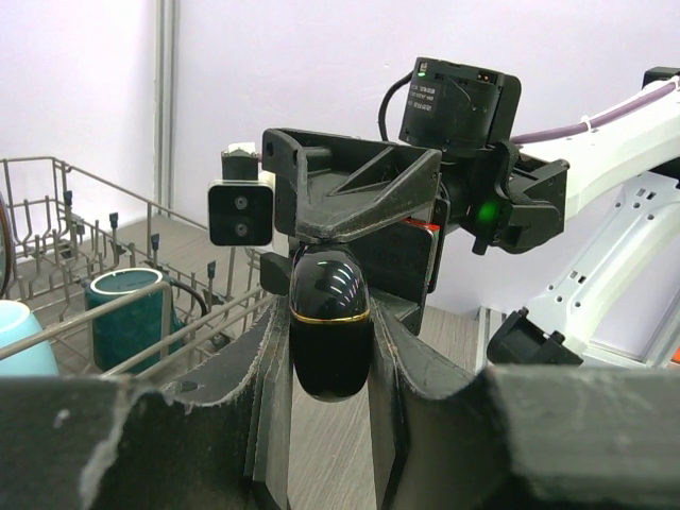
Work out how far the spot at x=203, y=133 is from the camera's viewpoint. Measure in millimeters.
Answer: Roughly 866mm from the viewpoint.
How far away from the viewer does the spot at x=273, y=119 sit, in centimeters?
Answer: About 80.5cm from the camera.
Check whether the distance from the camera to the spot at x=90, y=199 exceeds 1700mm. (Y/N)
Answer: N
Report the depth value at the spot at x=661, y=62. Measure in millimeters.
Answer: That's 589mm.
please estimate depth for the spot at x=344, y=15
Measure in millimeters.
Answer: 704mm, roughly.
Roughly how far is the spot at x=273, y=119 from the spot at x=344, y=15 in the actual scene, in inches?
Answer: Around 8.8in, point to point.
